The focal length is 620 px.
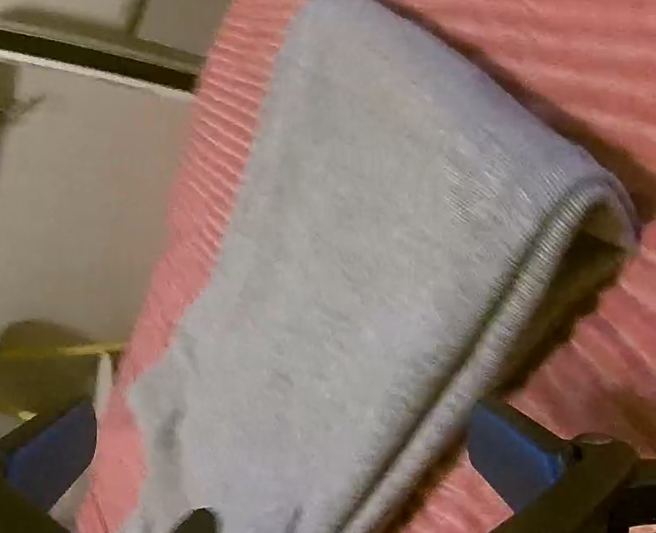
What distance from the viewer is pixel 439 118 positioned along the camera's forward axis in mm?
215

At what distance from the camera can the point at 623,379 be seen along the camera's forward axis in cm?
15.4

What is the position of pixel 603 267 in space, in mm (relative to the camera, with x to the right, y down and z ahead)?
(80, 0, 167)

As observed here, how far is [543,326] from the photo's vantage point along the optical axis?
0.591ft

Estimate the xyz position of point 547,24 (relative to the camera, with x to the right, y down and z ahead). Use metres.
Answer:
(0.081, -0.087, 0.203)

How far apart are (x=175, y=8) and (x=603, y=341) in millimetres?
1419

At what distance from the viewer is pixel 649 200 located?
0.157 m

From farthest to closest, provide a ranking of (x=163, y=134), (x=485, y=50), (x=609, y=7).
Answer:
(x=163, y=134)
(x=485, y=50)
(x=609, y=7)

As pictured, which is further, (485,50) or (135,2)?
(135,2)

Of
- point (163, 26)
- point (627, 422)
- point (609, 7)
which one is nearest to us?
point (627, 422)

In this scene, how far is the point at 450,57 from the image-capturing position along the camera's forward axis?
23.2 centimetres

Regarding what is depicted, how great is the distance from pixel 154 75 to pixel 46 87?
1.377 feet

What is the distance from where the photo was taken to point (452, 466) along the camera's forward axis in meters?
0.208

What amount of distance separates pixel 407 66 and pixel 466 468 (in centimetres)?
15.7

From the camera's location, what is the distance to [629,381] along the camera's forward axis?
0.152 metres

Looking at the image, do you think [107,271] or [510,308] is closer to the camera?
[510,308]

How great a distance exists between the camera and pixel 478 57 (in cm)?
23.6

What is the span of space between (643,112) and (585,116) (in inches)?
0.94

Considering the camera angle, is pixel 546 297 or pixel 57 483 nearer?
pixel 57 483

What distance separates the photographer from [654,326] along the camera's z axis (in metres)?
0.148

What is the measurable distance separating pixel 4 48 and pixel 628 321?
1659 millimetres

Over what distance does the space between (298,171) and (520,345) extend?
0.165 meters

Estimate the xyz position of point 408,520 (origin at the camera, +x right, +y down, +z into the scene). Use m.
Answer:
(0.031, 0.096, 0.219)
